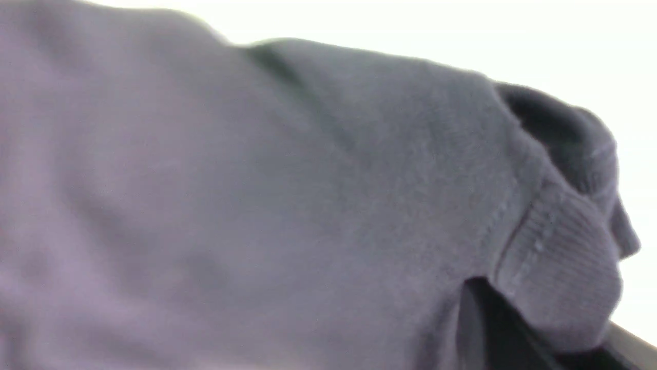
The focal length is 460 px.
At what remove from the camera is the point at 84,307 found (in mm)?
240

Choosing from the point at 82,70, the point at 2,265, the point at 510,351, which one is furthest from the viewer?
the point at 2,265

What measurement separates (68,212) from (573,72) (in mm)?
250

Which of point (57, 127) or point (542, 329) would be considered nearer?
point (542, 329)

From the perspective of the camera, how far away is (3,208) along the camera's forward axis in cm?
23.9

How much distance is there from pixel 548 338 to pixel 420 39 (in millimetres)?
162

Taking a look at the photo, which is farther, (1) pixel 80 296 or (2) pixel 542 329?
(1) pixel 80 296

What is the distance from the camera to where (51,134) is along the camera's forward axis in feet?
0.725

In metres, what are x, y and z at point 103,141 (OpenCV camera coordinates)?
(-0.104, -0.023, 0.208)

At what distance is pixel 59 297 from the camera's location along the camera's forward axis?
0.244 meters

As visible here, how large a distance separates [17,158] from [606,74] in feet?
0.938

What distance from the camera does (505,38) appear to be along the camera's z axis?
216 millimetres

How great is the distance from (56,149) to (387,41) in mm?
164

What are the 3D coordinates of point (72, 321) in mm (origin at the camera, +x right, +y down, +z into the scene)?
(-140, 67, 246)

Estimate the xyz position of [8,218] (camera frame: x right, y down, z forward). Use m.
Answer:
(-0.169, 0.013, 0.240)

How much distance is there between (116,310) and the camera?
0.763ft

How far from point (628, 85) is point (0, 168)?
12.12 inches

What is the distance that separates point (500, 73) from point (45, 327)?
269 millimetres

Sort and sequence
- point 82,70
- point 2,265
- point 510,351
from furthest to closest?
point 2,265 → point 82,70 → point 510,351

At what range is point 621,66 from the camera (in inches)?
8.57

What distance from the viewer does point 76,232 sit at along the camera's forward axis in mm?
229

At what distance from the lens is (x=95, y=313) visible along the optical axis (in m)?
0.239
